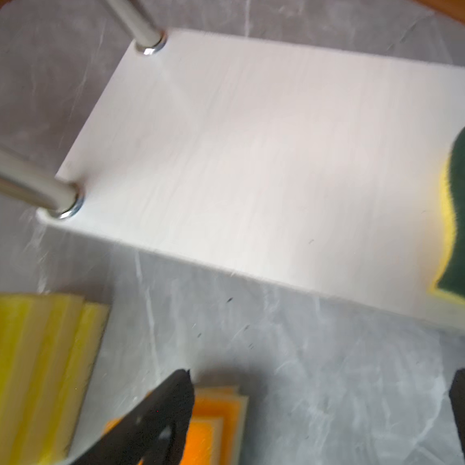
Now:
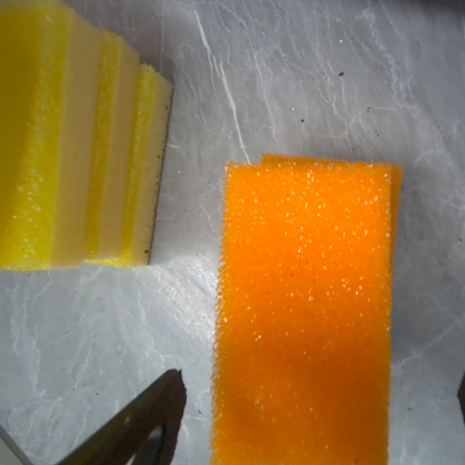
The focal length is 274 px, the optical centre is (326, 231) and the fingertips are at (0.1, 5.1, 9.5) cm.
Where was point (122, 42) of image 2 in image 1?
[70, 297]
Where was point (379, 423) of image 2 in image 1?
out of view
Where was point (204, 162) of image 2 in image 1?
[124, 367]
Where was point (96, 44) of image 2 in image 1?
[48, 310]
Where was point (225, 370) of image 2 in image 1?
out of view
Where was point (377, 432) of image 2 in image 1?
out of view
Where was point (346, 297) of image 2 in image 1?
out of view
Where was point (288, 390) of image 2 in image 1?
out of view
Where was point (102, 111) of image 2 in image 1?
[42, 357]
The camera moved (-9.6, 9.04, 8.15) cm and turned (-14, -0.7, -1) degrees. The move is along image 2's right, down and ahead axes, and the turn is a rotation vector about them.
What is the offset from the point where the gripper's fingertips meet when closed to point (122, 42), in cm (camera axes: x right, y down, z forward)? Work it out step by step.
Match in image 1: (70, 297)
Lens distortion: small, but non-square pixels can throw off triangulation
Depth ≈ 15.3 cm
Right of the camera ≈ -11.4 cm
Down from the camera ≈ -9.9 cm
Offset = (right, down, depth) − fingertips = (-11.4, -9.9, 15.3) − (0.1, 5.1, 9.5) = (-11.5, -15.0, 5.8) cm
Between the fingers? no
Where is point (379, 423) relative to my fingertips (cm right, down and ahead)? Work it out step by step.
Match in image 1: out of view, so can't triangulate
Depth ≈ 10.1 cm
Right of the camera ≈ 2.0 cm
Down from the camera ≈ 6.6 cm
Offset = (right, down, depth) − fingertips = (2.0, 6.6, 10.1) − (0.1, 5.1, 9.5) = (1.9, 1.5, 0.6) cm
Between the fingers? maybe
